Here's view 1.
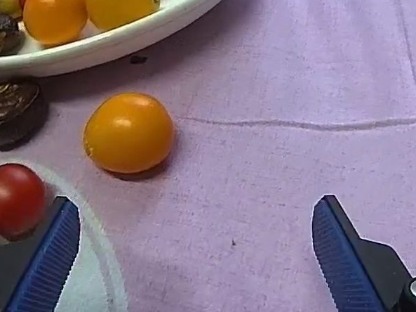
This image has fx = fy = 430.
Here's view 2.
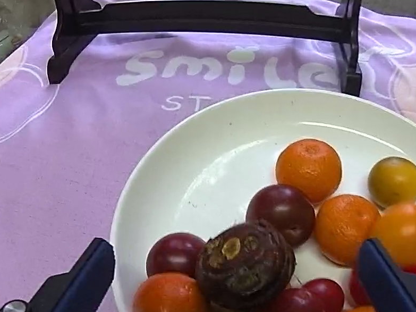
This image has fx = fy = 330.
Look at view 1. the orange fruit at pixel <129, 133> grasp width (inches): 1.5
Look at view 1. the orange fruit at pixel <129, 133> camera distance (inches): 6.8
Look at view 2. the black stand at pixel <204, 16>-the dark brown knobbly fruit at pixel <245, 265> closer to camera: dark brown knobbly fruit
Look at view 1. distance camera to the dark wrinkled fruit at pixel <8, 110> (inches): 7.7
